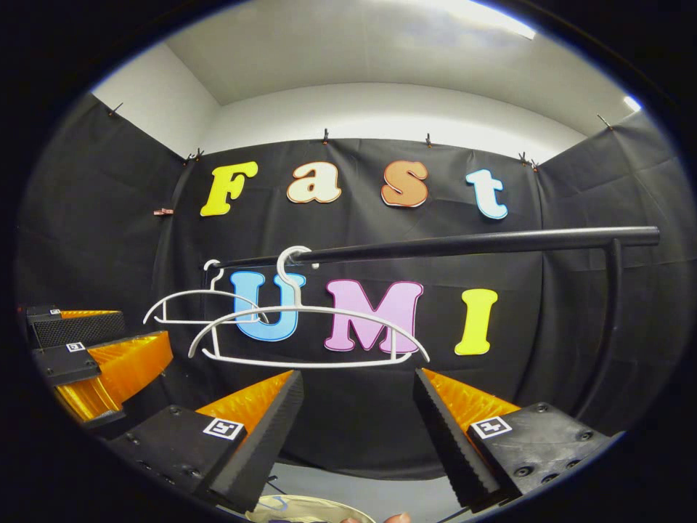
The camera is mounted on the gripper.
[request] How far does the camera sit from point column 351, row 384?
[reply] 70.2 cm.
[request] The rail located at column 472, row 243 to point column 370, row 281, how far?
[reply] 59.7 cm.
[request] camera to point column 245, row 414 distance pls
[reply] 8.0 cm.
